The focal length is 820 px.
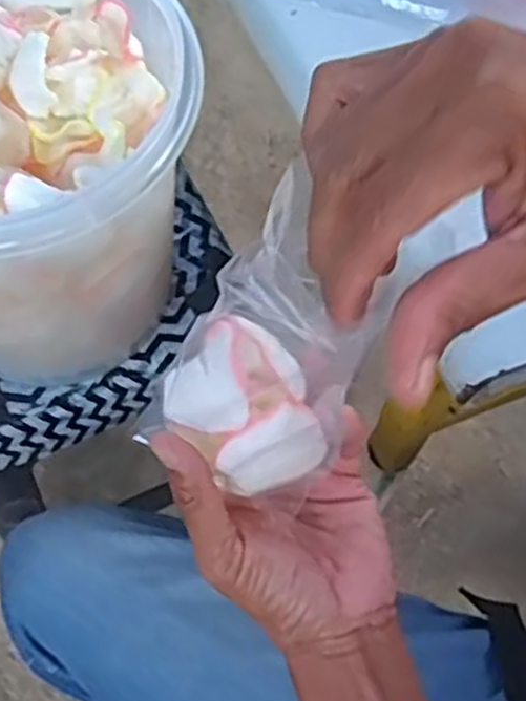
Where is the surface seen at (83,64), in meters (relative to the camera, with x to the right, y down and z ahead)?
(-0.114, -0.182, 0.501)

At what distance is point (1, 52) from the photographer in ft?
1.68

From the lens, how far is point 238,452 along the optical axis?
0.38 m

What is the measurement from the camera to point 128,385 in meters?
0.67

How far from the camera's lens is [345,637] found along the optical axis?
40.0 cm

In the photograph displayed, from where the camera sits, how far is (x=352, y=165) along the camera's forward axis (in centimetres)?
25.1

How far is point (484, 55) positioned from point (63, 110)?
0.35m

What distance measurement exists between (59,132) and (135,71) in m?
0.07

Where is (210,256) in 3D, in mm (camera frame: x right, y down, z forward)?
(-47, -84, 716)

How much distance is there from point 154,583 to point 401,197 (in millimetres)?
360

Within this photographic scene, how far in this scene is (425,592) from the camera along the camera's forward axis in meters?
1.04

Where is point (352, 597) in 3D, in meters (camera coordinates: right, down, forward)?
(0.041, 0.116, 0.406)

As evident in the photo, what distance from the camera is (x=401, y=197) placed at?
9.37 inches

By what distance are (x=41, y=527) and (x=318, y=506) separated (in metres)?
0.22

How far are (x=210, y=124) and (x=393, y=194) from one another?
1.15 metres

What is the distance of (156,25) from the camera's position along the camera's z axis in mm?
507

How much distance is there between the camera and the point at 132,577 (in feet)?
1.73
